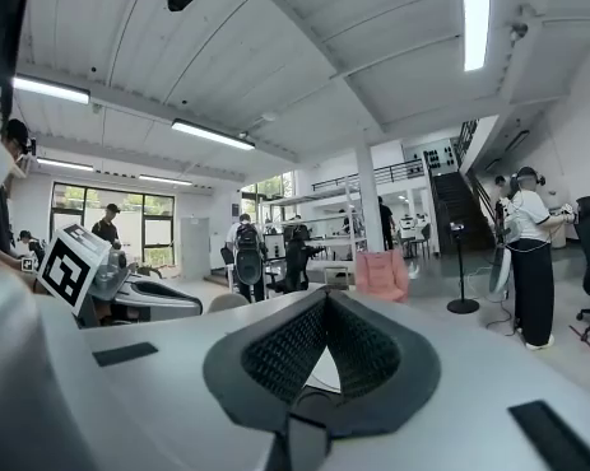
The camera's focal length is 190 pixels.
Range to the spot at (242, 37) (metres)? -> about 1.16 m
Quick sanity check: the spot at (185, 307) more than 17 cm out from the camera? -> yes
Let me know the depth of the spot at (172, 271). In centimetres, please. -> about 567 cm
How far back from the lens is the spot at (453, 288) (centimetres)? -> about 229 cm
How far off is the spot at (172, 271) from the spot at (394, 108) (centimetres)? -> about 697 cm
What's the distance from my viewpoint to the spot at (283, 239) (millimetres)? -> about 3454 mm
